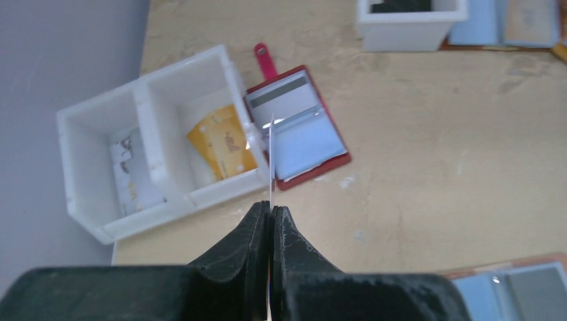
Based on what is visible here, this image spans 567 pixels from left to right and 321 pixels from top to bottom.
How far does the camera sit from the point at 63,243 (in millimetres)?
370

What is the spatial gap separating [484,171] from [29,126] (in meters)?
0.550

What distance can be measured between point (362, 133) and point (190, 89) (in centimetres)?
24.9

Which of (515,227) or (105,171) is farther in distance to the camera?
(105,171)

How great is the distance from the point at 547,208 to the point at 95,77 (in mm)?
627

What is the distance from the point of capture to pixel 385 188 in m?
0.370

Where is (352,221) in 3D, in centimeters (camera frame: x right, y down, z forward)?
(8.4, 7.6, 36.8)

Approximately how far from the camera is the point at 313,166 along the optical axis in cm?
38.0

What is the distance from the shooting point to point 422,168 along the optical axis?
1.211 ft

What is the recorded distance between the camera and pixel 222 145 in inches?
16.00

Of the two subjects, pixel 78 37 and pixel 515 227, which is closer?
pixel 515 227

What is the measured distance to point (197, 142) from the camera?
414 millimetres

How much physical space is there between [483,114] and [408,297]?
0.426m

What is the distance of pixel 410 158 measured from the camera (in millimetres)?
374

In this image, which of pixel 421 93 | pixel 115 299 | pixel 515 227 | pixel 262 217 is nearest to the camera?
pixel 115 299

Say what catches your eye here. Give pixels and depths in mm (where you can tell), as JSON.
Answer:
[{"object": "orange packet", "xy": [221, 142], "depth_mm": 408}, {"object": "thin card", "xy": [271, 161]}]

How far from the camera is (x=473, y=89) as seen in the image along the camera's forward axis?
0.382 metres

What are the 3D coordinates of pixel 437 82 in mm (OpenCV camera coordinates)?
(206, -108, 391)
